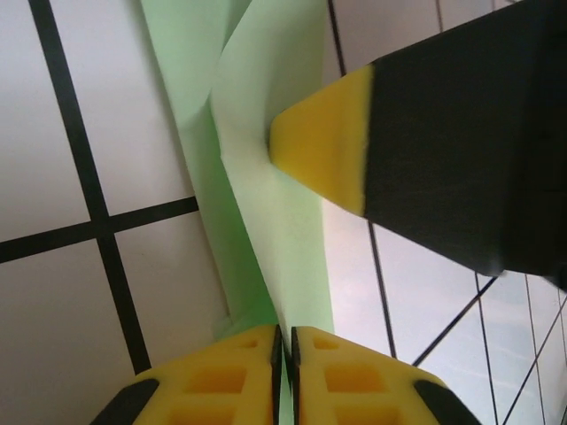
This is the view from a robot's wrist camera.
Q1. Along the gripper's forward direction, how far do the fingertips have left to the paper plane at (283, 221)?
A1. About 3.1 cm.

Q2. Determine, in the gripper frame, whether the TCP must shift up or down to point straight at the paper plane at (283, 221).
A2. Up.

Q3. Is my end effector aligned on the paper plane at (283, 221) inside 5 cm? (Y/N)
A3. Y.

